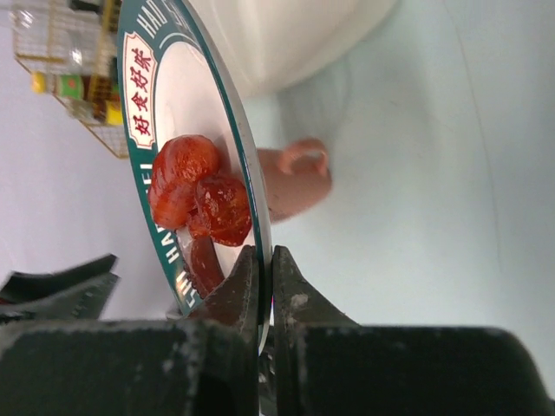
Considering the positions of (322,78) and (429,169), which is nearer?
(429,169)

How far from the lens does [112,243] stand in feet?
2.676

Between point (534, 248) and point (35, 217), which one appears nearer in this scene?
point (534, 248)

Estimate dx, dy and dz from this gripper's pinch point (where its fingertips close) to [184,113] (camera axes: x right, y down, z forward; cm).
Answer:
(-4.7, -7.0, 5.4)

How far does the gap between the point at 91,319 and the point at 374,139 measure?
33.8cm

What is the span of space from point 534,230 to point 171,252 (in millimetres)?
253

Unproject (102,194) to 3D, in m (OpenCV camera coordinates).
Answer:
(-0.387, -0.030, 0.813)

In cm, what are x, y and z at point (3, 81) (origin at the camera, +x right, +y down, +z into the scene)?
(-54.3, -25.2, 72.0)

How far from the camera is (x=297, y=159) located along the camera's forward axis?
34.3 centimetres

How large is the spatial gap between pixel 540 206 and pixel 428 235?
0.088 meters

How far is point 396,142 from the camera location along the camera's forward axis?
0.342m

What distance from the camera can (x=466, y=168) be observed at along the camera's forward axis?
0.294 metres

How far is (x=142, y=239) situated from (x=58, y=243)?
6.80 inches

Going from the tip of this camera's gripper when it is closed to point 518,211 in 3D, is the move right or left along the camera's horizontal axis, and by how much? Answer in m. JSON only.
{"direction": "right", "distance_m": 0.177}

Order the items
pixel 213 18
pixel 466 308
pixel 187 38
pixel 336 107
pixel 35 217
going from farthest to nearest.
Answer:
pixel 35 217
pixel 213 18
pixel 336 107
pixel 466 308
pixel 187 38

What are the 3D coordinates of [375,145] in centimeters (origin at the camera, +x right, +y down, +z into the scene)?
(9.3, -6.0, 36.0)

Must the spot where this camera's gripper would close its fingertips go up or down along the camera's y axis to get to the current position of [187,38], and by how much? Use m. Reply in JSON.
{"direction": "up", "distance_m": 0.094}

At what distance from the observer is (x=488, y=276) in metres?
0.293

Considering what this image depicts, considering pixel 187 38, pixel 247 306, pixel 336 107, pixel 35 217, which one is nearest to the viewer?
pixel 247 306

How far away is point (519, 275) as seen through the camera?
27.6 cm

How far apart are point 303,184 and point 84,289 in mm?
246

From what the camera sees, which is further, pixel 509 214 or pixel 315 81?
pixel 315 81

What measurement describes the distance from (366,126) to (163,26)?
0.235 m

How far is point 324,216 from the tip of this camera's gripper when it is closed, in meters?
0.282

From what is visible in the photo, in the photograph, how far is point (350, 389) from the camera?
31 mm

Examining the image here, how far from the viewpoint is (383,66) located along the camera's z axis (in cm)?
34.1

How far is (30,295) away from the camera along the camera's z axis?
0.423 metres
